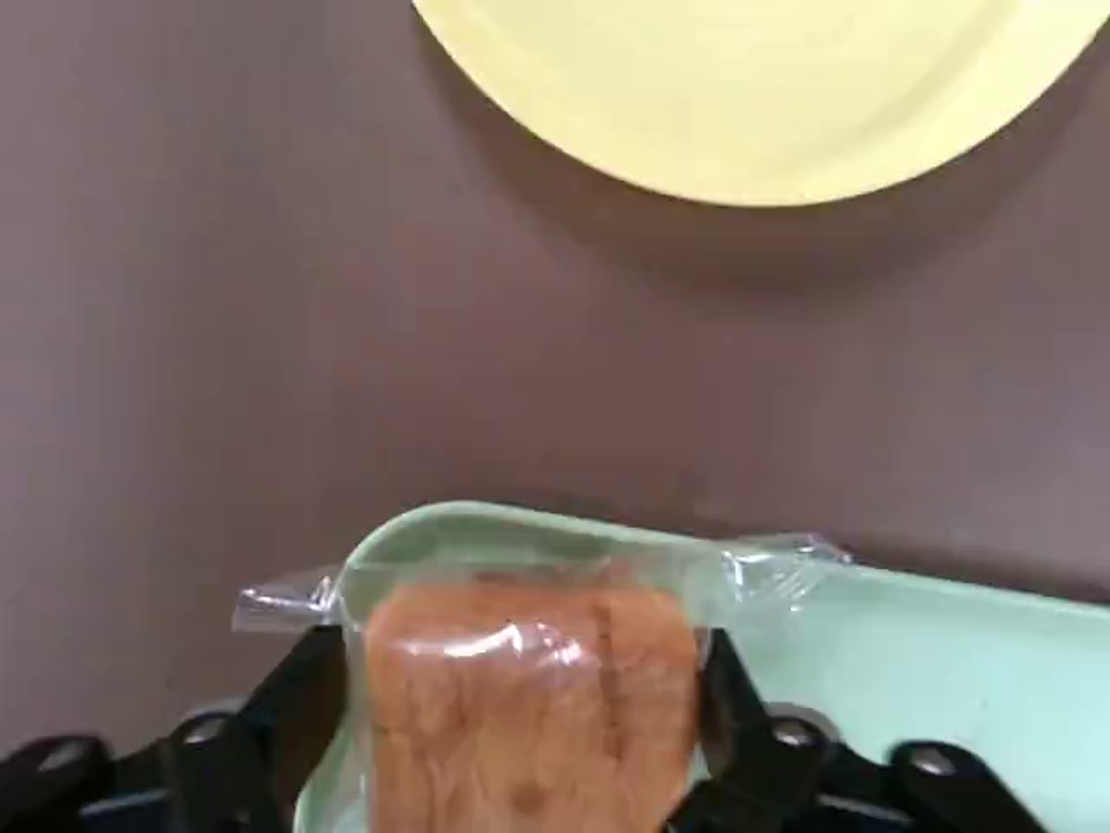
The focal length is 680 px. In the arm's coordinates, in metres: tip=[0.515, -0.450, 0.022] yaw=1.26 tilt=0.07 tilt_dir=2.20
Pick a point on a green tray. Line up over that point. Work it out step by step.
Green tray: at (996, 672)
Where the gripper would land: (522, 644)
Gap right in the picture ≈ 0.129 m
Gap up in the picture ≈ -0.019 m
Picture right, in the arm's axes = (cos(yaw), sin(yaw)) = (cos(1.26), sin(1.26)) = (0.306, 0.952)
Picture up, in the arm's axes = (-sin(yaw), cos(yaw)) = (-0.952, 0.306)
Move = gap right * picture right + gap up * picture up = 0.129 * (0.306, 0.952) + (-0.019) * (-0.952, 0.306) = (0.058, 0.117) m
Target = tip + move = (0.515, -0.450) + (0.058, 0.117) = (0.573, -0.333) m
Length of the move = sqrt(0.058^2 + 0.117^2) = 0.131 m
Lined up before the move (within 0.02 m)? 0.131 >= 0.02, so no
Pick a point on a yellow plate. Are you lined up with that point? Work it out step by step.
Yellow plate: at (734, 103)
Where the gripper would land: (522, 644)
Gap right in the picture ≈ 0.052 m
Gap up in the picture ≈ 0.129 m
Picture right, in the arm's axes = (cos(yaw), sin(yaw)) = (cos(1.26), sin(1.26)) = (0.306, 0.952)
Picture up, in the arm's axes = (-sin(yaw), cos(yaw)) = (-0.952, 0.306)
Move = gap right * picture right + gap up * picture up = 0.052 * (0.306, 0.952) + 0.129 * (-0.952, 0.306) = (-0.107, 0.089) m
Target = tip + move = (0.515, -0.450) + (-0.107, 0.089) = (0.408, -0.361) m
Length of the move = sqrt((-0.107)^2 + 0.089^2) = 0.139 m
Lined up (within 0.02 m)? 0.139 >= 0.02, so no
